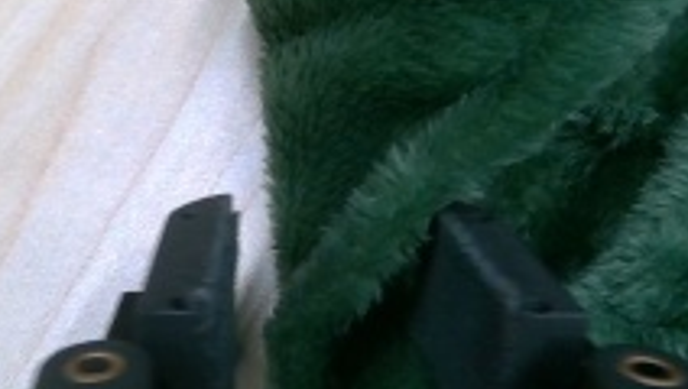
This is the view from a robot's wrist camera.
the surface at column 381, row 176 camera distance:
9.4 centimetres
the surface at column 196, row 179 z distance from camera:
12.6 centimetres
the surface at column 605, row 277 depth estimate:
9.1 centimetres
the surface at column 105, row 173 distance from lens:
12.5 centimetres
